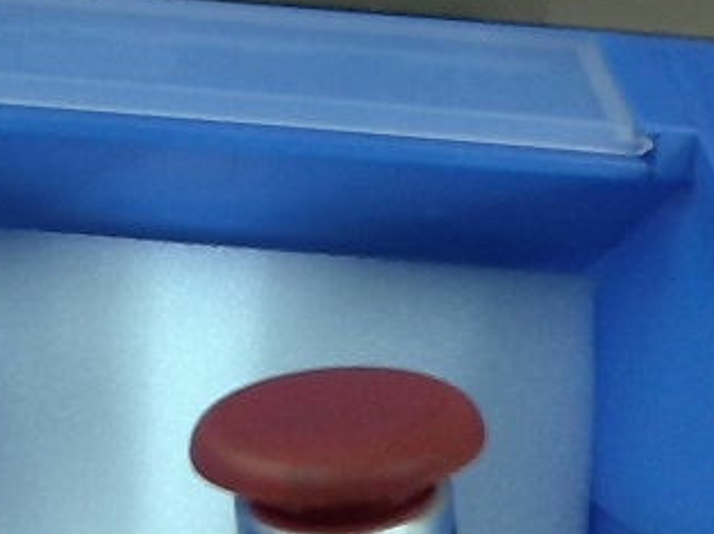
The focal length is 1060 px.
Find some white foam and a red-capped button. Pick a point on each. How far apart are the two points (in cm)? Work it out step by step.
White foam: at (17, 380), depth ~ 23.4 cm
Red-capped button: at (330, 448), depth ~ 13.7 cm
Difference in the image plane ~ 6.3 cm
Depth difference = 23.4 - 13.7 = 9.7 cm
Distance = sqrt(difference in the image plane**2 + depth difference**2) = sqrt(6.3**2 + 9.7**2) = 11.6 cm
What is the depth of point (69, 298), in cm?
23.4
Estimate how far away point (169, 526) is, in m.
0.237
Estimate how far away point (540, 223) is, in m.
0.220
